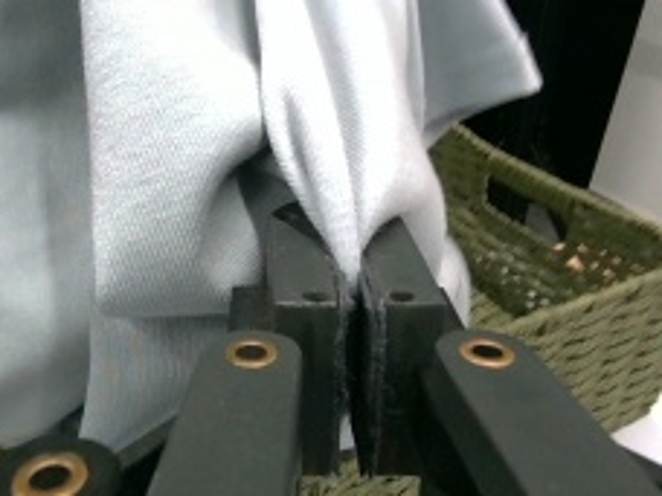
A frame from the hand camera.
Of the spot at pixel [190, 335] and the spot at pixel [431, 439], the lower depth value goes to the spot at pixel [431, 439].
Of the spot at pixel [143, 149] and the spot at pixel [625, 250], the camera is farther from the spot at pixel [625, 250].
From the lens, the spot at pixel [439, 448] is about 3.2 inches away.
The distance between the lens and the spot at pixel [364, 230] is 4.3 inches.
